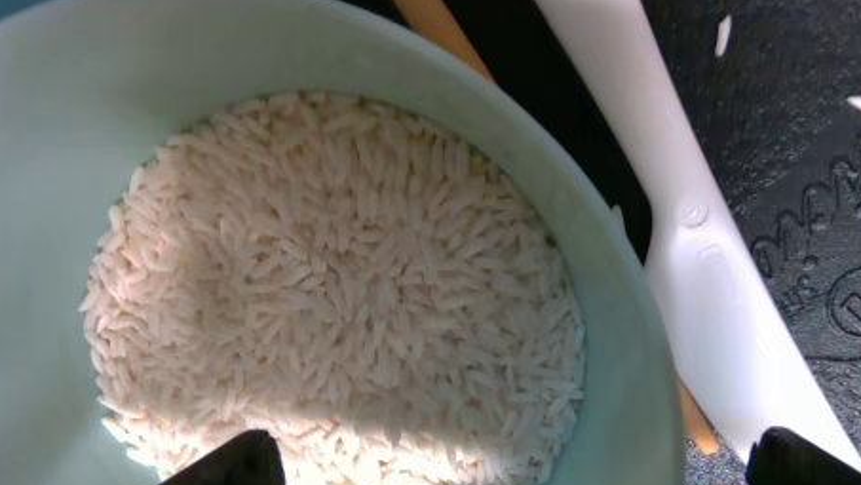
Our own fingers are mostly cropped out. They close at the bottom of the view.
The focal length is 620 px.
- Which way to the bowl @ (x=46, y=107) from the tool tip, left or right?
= left
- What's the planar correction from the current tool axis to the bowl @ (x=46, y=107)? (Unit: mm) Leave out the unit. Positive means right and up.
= [-65, 52]
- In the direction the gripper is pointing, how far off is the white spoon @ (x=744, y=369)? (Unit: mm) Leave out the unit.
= 26
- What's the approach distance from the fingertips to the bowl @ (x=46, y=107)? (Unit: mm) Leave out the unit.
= 14
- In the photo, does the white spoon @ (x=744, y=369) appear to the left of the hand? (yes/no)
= no
